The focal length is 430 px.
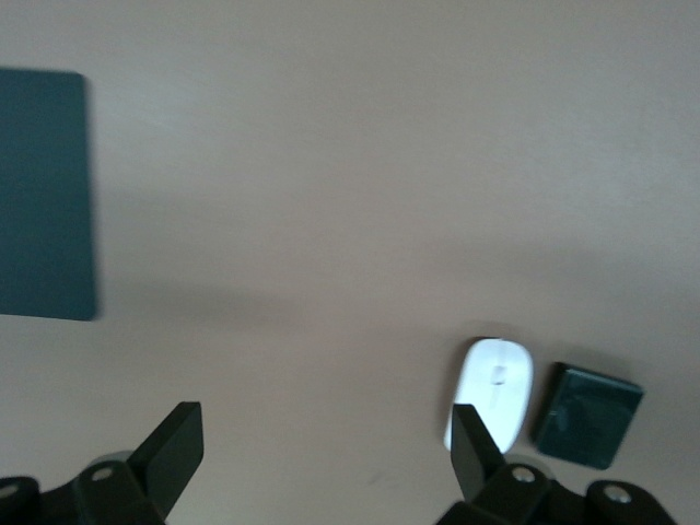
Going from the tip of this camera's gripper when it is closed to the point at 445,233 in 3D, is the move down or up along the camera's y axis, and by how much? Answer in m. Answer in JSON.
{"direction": "up", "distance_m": 0.090}

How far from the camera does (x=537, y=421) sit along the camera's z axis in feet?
1.250

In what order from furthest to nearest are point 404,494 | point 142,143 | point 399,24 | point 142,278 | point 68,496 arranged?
1. point 404,494
2. point 142,278
3. point 142,143
4. point 399,24
5. point 68,496

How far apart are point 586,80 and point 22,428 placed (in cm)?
58.4

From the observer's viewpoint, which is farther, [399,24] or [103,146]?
[103,146]

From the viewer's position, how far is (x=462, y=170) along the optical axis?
0.343 meters

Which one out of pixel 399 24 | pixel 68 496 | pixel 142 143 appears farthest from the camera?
pixel 142 143

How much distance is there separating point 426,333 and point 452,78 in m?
0.210

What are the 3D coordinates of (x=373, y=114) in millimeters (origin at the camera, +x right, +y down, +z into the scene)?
(16, -122, 337)

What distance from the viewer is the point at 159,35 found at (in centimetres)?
33.0

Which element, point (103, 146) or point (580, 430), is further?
point (580, 430)

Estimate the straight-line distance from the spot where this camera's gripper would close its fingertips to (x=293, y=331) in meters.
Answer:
0.214

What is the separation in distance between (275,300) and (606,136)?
0.303 meters

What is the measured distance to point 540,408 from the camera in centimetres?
38.1

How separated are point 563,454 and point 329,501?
0.724 ft

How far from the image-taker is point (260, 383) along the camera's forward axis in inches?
15.13

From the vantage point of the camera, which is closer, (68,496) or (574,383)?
(68,496)

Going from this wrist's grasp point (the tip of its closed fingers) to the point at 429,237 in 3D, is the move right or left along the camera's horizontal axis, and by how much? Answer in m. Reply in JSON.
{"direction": "right", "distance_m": 0.074}

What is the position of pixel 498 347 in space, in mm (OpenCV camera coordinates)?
(122, 68, 357)

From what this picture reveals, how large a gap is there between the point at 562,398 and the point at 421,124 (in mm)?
262

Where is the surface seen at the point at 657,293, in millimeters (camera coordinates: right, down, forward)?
(260, 23, 359)

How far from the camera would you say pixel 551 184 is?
13.53 inches

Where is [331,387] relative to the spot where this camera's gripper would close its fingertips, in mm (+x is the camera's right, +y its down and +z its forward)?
(-9, 47, 219)

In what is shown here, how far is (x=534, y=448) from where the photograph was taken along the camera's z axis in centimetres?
38.8

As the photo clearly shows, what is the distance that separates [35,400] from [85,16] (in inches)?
13.37

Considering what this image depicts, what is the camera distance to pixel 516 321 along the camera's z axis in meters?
0.367

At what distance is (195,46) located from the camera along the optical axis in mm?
330
